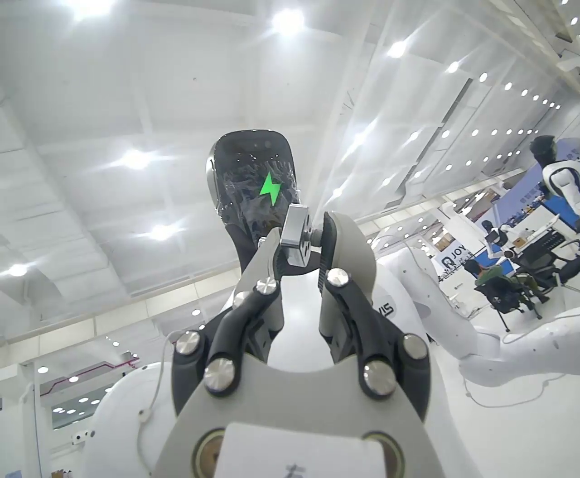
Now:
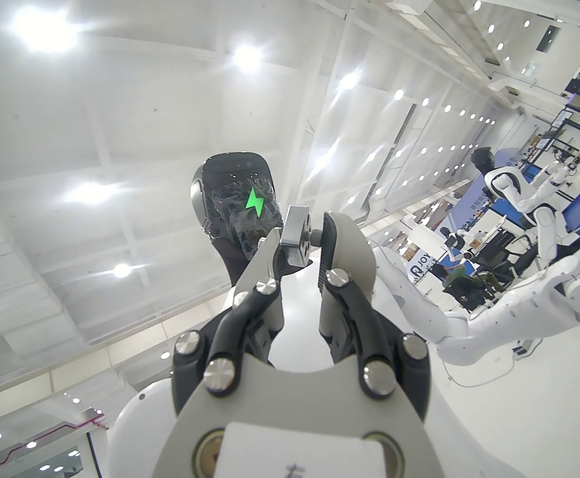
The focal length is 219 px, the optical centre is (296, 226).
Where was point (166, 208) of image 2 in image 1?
[197, 179]
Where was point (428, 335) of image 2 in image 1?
[450, 349]
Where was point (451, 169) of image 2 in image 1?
[503, 155]
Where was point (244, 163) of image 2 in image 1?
[262, 143]
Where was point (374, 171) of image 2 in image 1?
[416, 152]
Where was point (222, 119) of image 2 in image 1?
[256, 89]
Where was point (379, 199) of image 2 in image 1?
[418, 183]
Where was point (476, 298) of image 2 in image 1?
[511, 300]
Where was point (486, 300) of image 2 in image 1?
[521, 304]
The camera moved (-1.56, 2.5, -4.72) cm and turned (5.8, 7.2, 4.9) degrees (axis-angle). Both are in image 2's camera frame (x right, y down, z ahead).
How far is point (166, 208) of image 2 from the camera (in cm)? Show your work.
Match in image 1: (197, 179)
Lens distortion: small
Corrected for the turn = (197, 179) rotated by (-5.8, -7.2, -4.9) degrees = (161, 210)
Shift in x = 161 - 166 = -5 px, too small to triangulate
Depth ≈ 321.4 cm
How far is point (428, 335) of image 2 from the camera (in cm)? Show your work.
Match in image 1: (450, 349)
Lens distortion: small
Corrected for the turn = (450, 349) rotated by (-5.8, -7.2, -4.9) degrees = (430, 356)
Shift in y = 356 - 335 = 21 px
Pixels from centre = 356 - 226 = 130 px
Depth = (focal length * move down - pixels from centre * move ahead) / shift = (219 * 2.5 - 130 * (-4.72)) / 21 = (547.5 - (-613.6)) / 21 = 1161.1 / 21 = 55.3 cm
